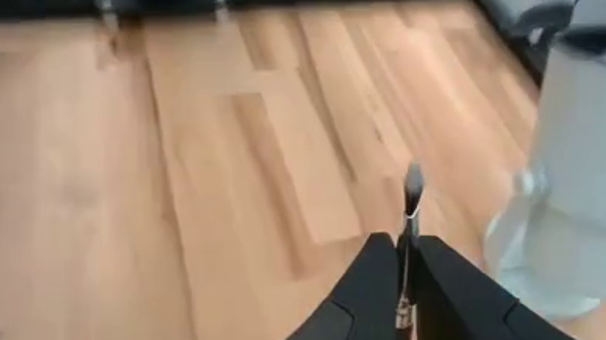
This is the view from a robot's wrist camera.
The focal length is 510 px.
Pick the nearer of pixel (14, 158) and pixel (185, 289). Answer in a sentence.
In the depth comparison of pixel (14, 158) and pixel (185, 289), the closer one is pixel (185, 289).
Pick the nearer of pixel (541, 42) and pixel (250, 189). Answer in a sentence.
In the depth comparison of pixel (541, 42) and pixel (250, 189), the closer one is pixel (250, 189).
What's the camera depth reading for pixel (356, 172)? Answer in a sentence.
Pixel (356, 172) is at a depth of 43.3 centimetres.
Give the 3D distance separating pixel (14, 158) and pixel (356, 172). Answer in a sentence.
The real-world distance between pixel (14, 158) and pixel (356, 172) is approximately 26.7 centimetres.
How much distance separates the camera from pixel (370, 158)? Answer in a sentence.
Relative to the camera, pixel (370, 158) sits at a depth of 44.4 centimetres.
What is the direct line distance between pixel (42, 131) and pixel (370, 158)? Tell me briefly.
Straight-line distance, pixel (42, 131) to pixel (370, 158): 26.9 centimetres.
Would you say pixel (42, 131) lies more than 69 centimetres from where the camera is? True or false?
false
